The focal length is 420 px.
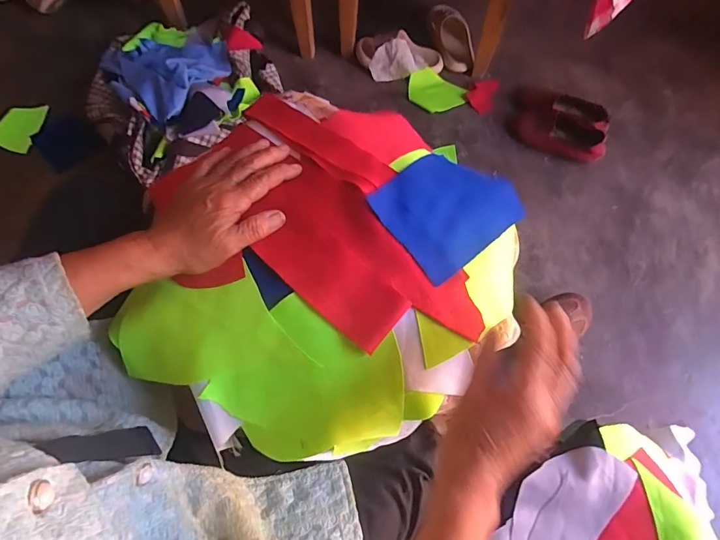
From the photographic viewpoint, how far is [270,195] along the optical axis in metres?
0.406

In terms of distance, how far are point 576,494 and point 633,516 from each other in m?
0.071

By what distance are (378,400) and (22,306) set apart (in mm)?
292

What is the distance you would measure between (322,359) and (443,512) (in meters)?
0.148

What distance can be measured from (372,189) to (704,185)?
98.8 cm

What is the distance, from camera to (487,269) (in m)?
0.403

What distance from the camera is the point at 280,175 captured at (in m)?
0.410

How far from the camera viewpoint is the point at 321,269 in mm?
374

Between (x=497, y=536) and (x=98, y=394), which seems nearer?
(x=98, y=394)

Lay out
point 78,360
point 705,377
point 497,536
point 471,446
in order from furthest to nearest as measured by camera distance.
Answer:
point 705,377
point 497,536
point 78,360
point 471,446

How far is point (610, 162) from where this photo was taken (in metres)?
0.989

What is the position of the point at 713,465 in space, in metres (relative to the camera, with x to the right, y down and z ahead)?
(0.657, 0.363, 0.787)

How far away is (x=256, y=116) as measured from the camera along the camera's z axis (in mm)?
471

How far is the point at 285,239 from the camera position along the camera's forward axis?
0.390m

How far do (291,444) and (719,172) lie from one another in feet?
3.787

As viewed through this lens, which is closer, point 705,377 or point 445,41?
point 705,377

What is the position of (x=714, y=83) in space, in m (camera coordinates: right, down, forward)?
(0.905, -0.477, 1.082)

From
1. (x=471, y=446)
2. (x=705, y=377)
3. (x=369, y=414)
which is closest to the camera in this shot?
(x=471, y=446)

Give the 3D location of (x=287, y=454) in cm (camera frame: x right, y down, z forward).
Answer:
(-6.8, 17.2, 39.5)

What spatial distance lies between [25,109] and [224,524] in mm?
1078

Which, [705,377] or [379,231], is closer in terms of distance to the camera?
[379,231]

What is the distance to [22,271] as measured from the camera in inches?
13.06

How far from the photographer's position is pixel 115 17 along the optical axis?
1.149 meters
